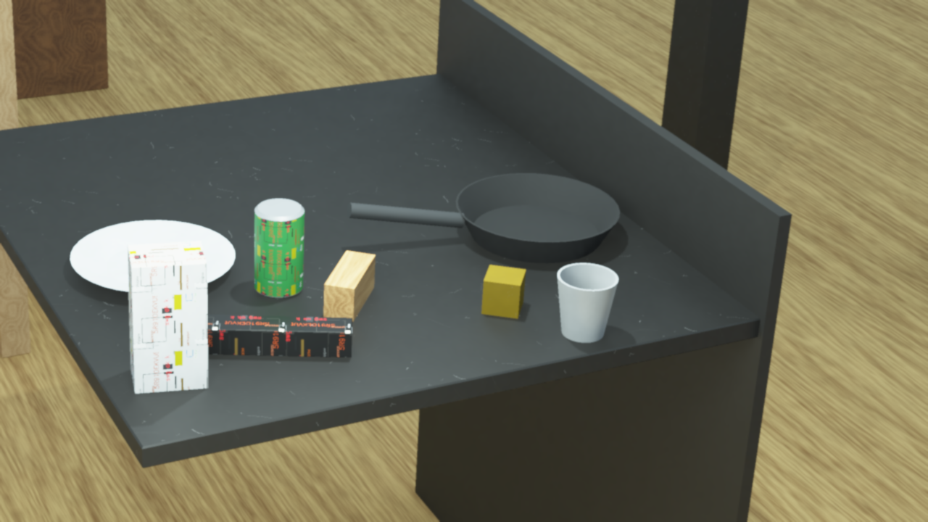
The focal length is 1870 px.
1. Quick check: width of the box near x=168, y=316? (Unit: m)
About 0.09 m
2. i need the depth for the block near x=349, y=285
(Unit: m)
About 2.47 m
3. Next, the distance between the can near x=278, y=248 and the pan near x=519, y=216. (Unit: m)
About 0.45 m
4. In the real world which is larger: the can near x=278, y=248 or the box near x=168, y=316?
The box
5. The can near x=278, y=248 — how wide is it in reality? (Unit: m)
About 0.06 m
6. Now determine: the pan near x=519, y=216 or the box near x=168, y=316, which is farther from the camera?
The pan
